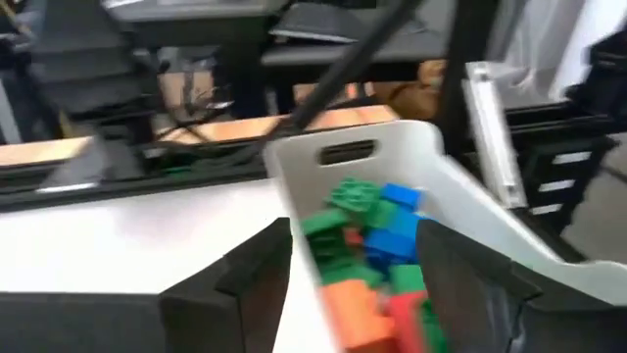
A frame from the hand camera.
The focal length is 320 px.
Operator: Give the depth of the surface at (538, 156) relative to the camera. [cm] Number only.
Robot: 40.3
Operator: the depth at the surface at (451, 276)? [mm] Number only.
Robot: 80
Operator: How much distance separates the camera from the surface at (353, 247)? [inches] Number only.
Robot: 9.0
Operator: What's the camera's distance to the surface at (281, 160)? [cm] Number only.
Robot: 27.4
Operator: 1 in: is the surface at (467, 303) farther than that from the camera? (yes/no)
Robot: Yes
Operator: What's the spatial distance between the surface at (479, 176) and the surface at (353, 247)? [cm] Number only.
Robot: 20.6
